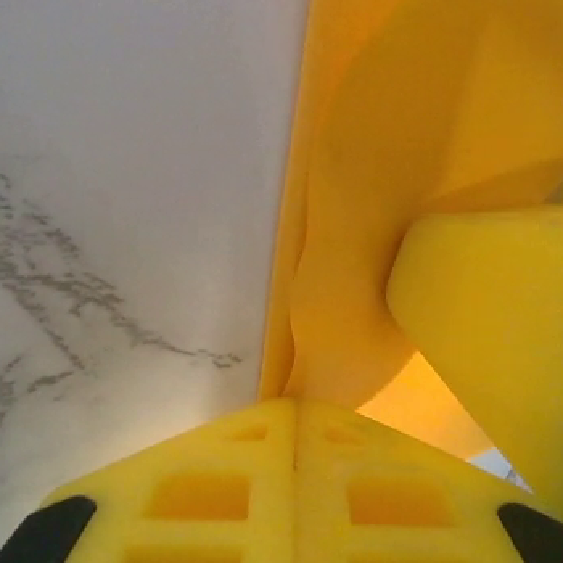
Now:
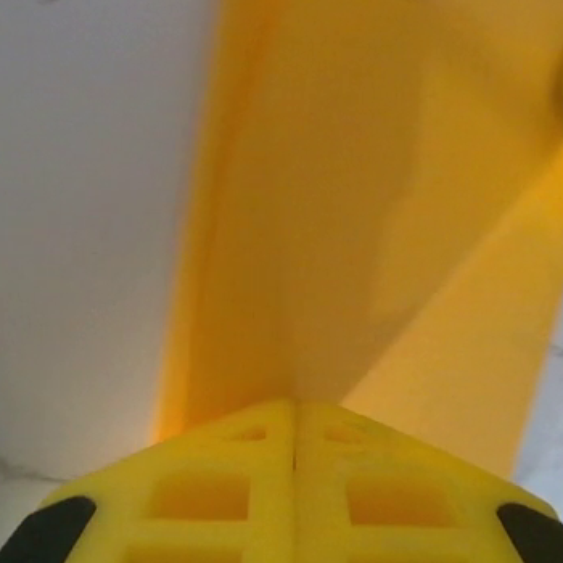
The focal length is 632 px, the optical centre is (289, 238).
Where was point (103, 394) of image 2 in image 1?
[224, 267]
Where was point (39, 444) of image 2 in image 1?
[165, 311]
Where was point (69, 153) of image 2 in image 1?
[205, 15]
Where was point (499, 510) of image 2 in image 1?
on the gripper
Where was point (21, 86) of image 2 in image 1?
out of view
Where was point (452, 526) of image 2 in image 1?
on the gripper
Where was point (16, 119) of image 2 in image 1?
out of view
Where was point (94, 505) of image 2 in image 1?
on the gripper
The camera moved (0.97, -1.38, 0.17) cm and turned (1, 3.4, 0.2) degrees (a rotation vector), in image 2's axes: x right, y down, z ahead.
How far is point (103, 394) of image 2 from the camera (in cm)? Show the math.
Same point in image 1: (224, 267)
Lens distortion: small
Corrected for the turn = (224, 267) rotated by (-1, -3.4, -0.2) degrees = (186, 279)
Shift in y = 279 − 394 = -115 px
Pixels from centre = 279 − 238 = 41 px
Depth = (focal length × move down − pixels from centre × move ahead) ÷ shift = (632 × (-1.38) − 41 × 0.17) ÷ (-115) = (-872.16 − 6.97) ÷ (-115) = -879.13 ÷ (-115) = 7.6 cm
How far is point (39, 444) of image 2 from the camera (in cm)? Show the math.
Same point in image 1: (165, 311)
Lens distortion: small
Corrected for the turn = (165, 311) rotated by (-1, -3.4, -0.2) degrees = (126, 324)
Shift in y = 324 − 444 = -120 px
Pixels from centre = 324 − 238 = 86 px
Depth = (focal length × move down − pixels from centre × move ahead) ÷ shift = (632 × (-1.38) − 86 × 0.17) ÷ (-120) = (-872.16 − 14.62) ÷ (-120) = -886.78 ÷ (-120) = 7.4 cm
